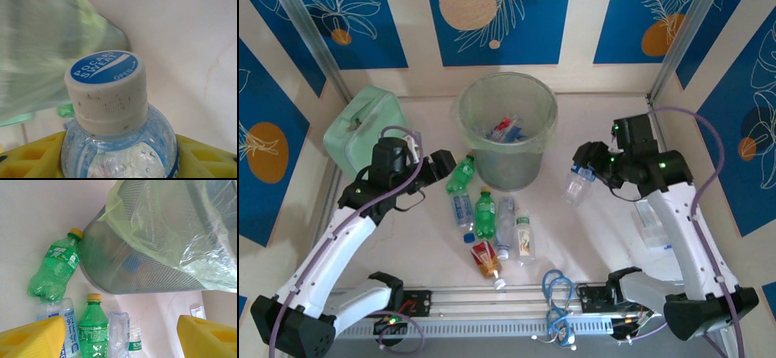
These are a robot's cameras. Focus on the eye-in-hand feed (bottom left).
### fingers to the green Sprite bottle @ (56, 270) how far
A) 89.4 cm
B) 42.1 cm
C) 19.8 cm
C) 19.8 cm

